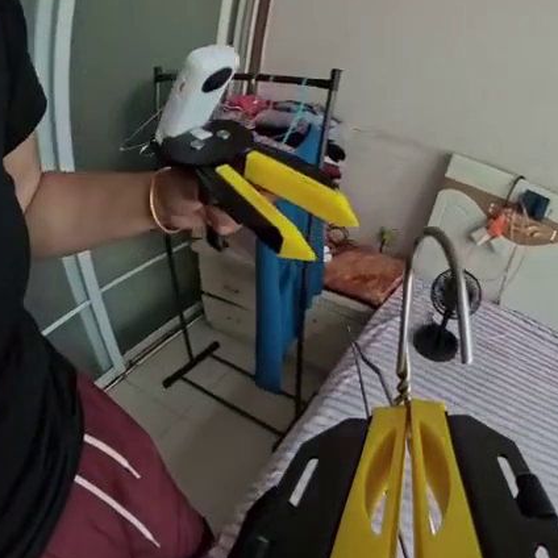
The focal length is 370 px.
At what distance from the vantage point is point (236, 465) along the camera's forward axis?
163.9cm

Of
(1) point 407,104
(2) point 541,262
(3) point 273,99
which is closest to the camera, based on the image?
(2) point 541,262

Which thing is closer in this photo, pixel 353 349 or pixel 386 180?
pixel 353 349

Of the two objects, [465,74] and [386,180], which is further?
[386,180]

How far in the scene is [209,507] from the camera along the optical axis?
146.8cm

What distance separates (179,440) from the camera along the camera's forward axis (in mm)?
1798

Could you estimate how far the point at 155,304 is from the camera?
2512 millimetres

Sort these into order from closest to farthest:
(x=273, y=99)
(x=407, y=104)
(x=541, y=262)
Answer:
(x=541, y=262), (x=407, y=104), (x=273, y=99)

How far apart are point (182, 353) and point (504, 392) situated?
76.84 inches

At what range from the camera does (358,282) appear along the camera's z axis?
5.856 ft

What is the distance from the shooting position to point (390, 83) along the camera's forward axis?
1.805 meters

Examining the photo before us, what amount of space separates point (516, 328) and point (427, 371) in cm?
61.3

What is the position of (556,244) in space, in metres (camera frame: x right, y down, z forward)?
(1.227, -0.247, 1.399)

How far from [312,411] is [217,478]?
2.462 feet

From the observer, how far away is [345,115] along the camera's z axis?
2.023 metres

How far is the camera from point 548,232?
141.8cm

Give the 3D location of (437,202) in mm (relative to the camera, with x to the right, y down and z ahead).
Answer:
(752, -417, 1750)

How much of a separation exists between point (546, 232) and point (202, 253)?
187.5 centimetres

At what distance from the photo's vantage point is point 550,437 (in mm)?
983

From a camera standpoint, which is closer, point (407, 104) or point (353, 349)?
point (353, 349)

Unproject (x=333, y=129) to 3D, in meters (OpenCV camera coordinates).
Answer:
(0.255, -0.848, 2.070)

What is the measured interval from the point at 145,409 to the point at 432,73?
2.282 m

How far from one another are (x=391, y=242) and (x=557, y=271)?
3.070 feet
